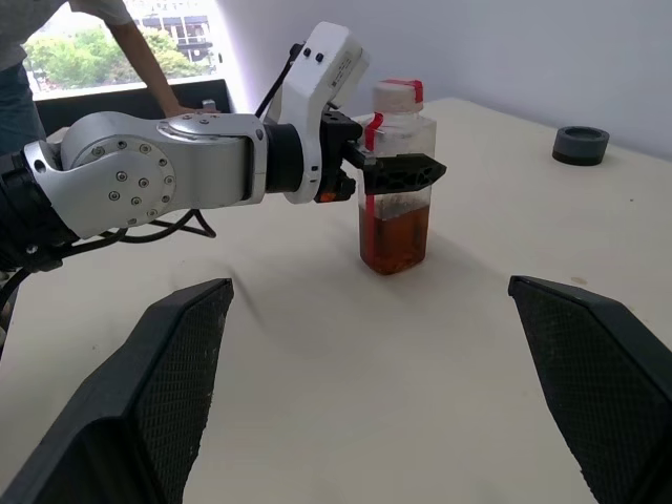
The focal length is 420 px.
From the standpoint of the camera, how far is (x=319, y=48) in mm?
270

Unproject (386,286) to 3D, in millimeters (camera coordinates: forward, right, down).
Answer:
(357, 48, 28)

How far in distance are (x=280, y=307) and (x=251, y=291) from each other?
3.6 centimetres

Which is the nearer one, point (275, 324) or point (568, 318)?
point (568, 318)

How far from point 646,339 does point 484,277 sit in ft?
1.003

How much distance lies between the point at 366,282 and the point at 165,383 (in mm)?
303

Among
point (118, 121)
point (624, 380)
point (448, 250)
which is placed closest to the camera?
point (624, 380)

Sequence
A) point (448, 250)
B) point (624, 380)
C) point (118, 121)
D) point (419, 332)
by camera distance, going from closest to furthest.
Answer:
point (624, 380), point (118, 121), point (419, 332), point (448, 250)

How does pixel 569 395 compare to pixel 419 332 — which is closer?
pixel 569 395

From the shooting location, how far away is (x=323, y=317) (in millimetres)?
327

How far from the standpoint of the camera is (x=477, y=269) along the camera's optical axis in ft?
1.221

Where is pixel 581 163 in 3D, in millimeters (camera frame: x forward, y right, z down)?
(558, 340, -124)

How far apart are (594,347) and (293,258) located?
336 millimetres

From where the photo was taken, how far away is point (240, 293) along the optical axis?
0.356 meters

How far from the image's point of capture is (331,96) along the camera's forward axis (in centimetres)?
27.8

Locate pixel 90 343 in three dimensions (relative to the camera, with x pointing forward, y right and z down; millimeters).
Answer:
(314, -185, 69)

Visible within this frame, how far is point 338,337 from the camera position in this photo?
1.013 feet

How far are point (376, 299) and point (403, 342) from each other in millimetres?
52

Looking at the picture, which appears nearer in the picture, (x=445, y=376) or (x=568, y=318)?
(x=568, y=318)

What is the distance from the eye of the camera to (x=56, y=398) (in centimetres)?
27.2

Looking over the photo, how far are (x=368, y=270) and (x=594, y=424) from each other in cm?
30.7

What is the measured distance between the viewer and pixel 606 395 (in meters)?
0.068

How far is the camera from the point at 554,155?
584 mm
